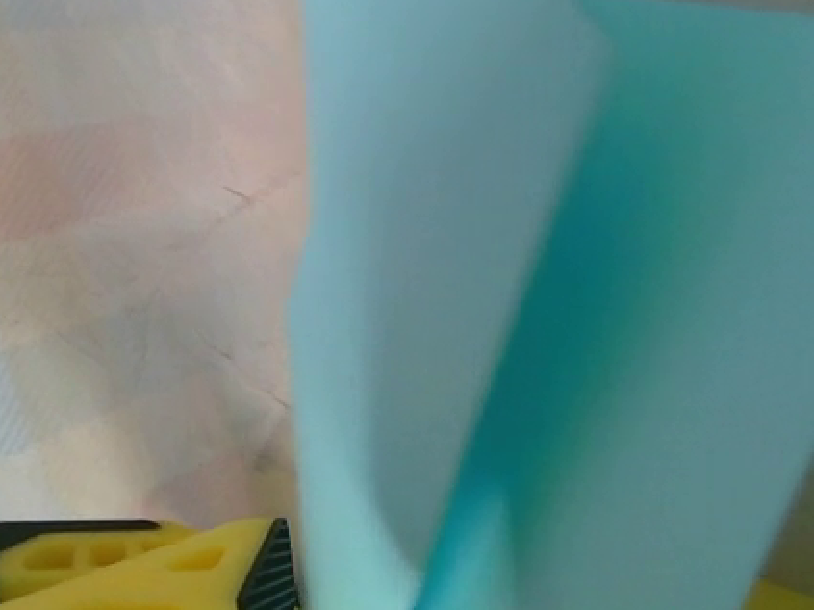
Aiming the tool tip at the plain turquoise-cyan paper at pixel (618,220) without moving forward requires 2.1 cm right and 4.4 cm up.
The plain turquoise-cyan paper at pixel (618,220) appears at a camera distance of 7.3 cm.
